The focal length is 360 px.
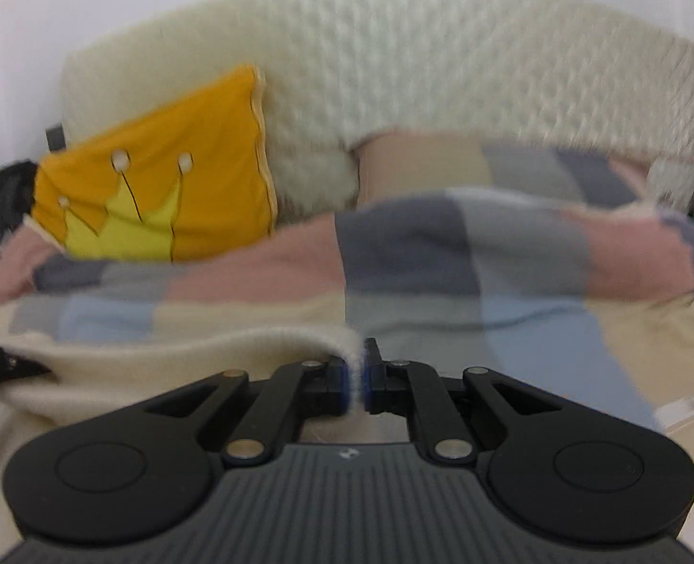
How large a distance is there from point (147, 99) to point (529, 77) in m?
0.873

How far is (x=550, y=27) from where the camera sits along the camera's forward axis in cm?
54.6

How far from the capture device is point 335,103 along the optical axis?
0.668 meters

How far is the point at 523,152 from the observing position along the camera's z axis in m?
0.627

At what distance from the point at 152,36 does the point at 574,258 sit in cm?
97.1

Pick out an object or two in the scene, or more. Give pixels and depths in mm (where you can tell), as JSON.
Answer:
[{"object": "cream fleece garment", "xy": [162, 362]}, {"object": "patchwork bedspread", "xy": [441, 272], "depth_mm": 453}, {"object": "quilted cream headboard", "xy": [441, 61], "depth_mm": 615}]

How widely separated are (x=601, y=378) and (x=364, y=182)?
50.5 centimetres

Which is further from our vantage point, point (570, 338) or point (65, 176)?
point (65, 176)

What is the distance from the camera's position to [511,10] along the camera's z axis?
54.5cm

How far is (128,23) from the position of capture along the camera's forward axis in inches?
26.05

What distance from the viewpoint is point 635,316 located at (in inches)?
14.91

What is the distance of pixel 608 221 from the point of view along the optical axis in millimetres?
444

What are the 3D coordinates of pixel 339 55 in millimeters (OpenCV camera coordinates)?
(-18, -461, 623)

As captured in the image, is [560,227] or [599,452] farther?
[560,227]

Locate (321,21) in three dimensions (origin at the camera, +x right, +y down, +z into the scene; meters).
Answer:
(-0.056, -0.535, 0.590)

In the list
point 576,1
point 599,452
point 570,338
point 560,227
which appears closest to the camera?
point 599,452

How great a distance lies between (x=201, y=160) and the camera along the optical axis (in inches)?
23.93

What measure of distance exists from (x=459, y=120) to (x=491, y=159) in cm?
12.8
